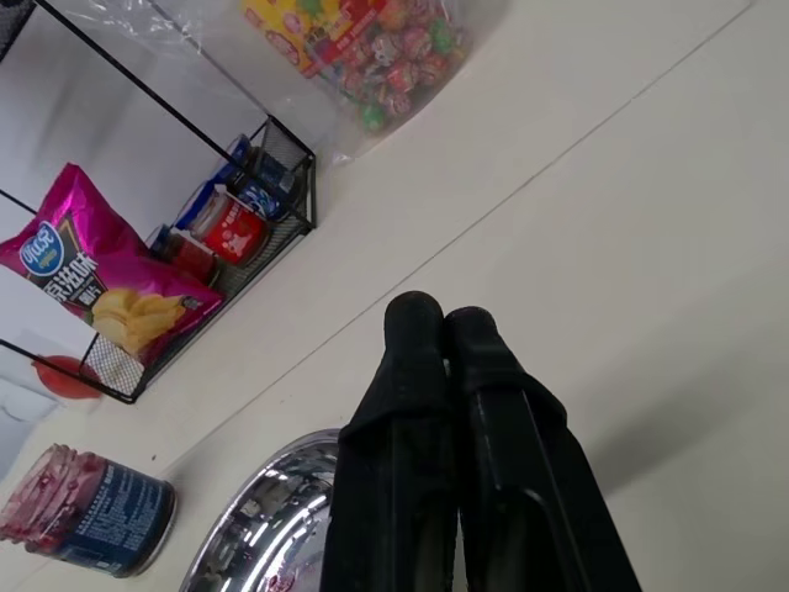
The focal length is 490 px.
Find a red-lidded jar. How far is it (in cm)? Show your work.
Pixel: (217, 221)
Edges: (193, 203), (258, 251)
Span in pixels = √((258 − 193)² + (251 − 203)²) = 81 px
True span ≈ 7.7 cm
Depth = focal length × true span / span in pixels = 490 × 7.7 / 81 = 46.6 cm
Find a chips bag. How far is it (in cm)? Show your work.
Pixel: (78, 249)
Edges: (38, 214), (173, 336)
Span in pixels = √((173 − 38)² + (336 − 214)²) = 182 px
True span ≈ 17.2 cm
Depth = focal length × true span / span in pixels = 490 × 17.2 / 182 = 46.3 cm
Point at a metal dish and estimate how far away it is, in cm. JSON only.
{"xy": [264, 545], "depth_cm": 21.2}
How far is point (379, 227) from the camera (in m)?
0.343
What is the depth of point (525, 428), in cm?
6.3
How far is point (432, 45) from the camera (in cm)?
39.9
